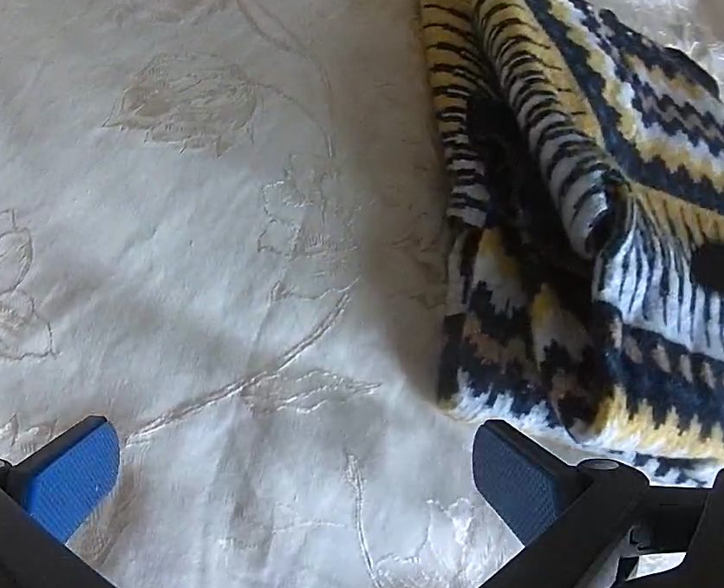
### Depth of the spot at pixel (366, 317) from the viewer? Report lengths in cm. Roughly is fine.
Depth: 25 cm.

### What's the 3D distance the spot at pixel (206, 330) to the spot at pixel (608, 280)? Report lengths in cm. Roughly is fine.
Roughly 15 cm in a straight line.

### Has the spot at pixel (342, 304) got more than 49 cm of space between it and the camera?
No.

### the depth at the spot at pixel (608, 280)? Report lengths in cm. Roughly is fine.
Roughly 23 cm.

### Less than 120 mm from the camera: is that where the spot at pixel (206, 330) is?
No.

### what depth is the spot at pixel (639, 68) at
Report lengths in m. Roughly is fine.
0.32 m.

